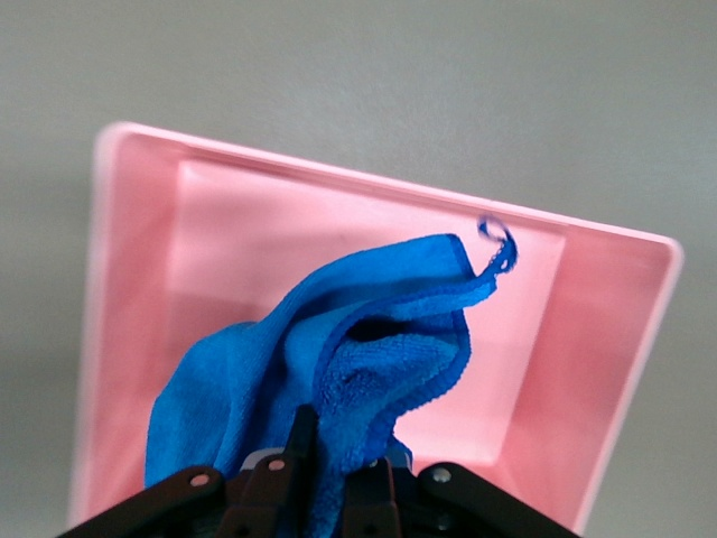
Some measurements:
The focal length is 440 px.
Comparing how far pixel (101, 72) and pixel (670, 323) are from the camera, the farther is pixel (670, 323).
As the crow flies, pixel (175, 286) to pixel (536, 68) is twelve inches.
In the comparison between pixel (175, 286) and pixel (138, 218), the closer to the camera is pixel (138, 218).
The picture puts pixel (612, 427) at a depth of eleven inches.
